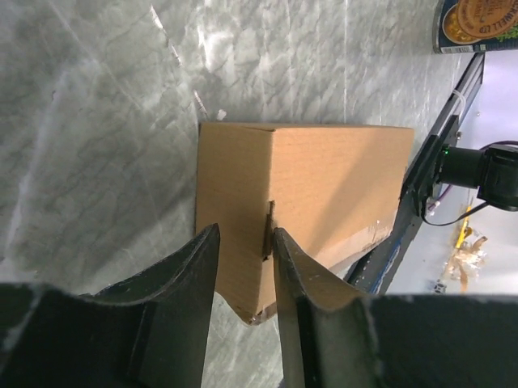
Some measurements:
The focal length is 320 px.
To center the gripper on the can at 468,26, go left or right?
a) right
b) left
a)
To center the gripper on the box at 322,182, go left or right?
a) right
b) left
a)
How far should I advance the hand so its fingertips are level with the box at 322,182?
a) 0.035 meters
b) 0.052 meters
a)
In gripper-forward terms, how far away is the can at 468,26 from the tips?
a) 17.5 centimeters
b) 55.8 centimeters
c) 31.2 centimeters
c)
